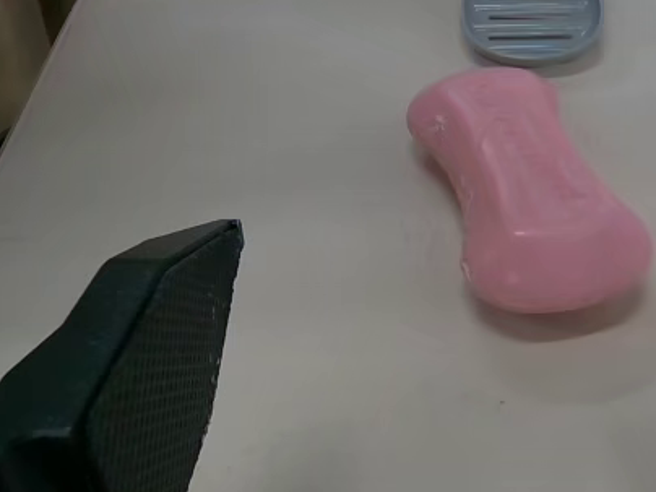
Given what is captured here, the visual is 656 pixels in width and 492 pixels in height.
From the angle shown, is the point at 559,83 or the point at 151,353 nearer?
the point at 151,353

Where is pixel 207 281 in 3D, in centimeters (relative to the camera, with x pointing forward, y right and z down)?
(8.9, -1.6, 0.5)

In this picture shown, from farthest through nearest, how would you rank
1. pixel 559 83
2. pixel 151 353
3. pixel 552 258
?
pixel 559 83, pixel 552 258, pixel 151 353

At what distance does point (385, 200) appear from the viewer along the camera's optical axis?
195 millimetres

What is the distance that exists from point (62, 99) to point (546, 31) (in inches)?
7.29

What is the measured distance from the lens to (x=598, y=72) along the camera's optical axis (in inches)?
8.74

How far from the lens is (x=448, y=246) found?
0.18 meters

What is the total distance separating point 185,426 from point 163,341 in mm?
14

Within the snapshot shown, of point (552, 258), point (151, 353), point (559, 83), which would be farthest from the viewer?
point (559, 83)

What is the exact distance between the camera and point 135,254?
0.08 meters

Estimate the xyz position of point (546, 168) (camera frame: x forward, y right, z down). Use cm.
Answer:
(16.0, 5.7, -2.0)

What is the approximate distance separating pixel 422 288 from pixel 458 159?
0.120 feet

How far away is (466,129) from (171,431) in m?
0.12

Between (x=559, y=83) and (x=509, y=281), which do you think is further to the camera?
(x=559, y=83)

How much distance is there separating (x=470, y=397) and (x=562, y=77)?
13.2 centimetres

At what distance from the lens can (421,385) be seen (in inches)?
6.10

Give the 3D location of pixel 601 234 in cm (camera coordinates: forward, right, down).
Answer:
(14.7, 6.5, -0.3)

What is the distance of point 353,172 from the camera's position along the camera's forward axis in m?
0.20

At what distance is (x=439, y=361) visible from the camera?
15.9 centimetres

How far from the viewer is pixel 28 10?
672 millimetres

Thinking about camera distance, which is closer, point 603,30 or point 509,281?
point 509,281

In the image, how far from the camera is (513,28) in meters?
0.23

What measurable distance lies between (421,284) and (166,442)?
109 millimetres
